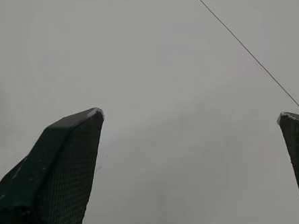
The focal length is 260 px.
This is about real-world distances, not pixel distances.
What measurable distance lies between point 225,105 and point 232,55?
0.233 ft

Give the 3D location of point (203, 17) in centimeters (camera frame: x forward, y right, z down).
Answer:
(31.5, 6.6, -11.7)

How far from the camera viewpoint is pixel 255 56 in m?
0.298

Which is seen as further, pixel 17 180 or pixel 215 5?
pixel 215 5

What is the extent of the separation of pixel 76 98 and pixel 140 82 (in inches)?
2.35

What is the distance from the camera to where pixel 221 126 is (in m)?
0.241

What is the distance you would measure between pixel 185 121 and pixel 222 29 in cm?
14.0

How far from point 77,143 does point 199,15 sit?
281 mm

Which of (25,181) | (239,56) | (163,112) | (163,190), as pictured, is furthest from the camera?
(239,56)

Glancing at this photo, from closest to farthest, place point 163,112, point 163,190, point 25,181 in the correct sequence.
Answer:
point 25,181 → point 163,190 → point 163,112

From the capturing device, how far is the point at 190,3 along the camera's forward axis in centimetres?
32.4

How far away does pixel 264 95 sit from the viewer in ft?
0.889

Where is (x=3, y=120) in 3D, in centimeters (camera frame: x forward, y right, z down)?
(21.8, -11.4, 0.7)

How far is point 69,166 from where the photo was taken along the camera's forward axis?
0.235ft

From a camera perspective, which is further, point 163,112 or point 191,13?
point 191,13

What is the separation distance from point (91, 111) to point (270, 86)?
0.239 metres

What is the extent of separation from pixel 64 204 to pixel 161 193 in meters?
0.127

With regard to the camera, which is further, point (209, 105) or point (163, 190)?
point (209, 105)

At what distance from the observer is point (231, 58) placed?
0.289m

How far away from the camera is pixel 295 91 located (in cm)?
28.0

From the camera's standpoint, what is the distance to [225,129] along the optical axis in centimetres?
23.9

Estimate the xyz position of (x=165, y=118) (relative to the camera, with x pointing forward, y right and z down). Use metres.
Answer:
(0.239, 0.015, 0.006)

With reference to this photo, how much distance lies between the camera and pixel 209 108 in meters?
0.251
